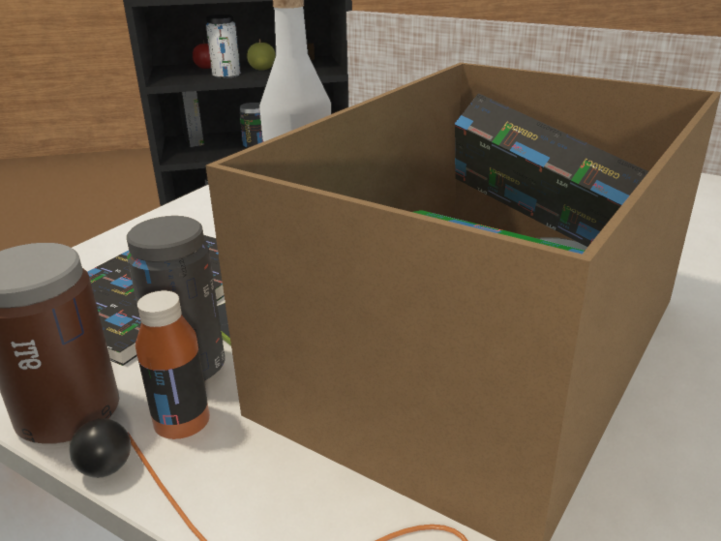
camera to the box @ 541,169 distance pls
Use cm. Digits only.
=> 56.3
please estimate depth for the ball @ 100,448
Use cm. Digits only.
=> 47.5
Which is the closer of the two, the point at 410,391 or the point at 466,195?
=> point at 410,391
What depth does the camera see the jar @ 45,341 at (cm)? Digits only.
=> 48.1
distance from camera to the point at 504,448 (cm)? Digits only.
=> 40.1
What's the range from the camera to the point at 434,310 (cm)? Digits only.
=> 38.7
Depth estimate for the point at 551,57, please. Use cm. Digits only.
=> 107.1
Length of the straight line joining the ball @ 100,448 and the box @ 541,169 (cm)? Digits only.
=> 41.1
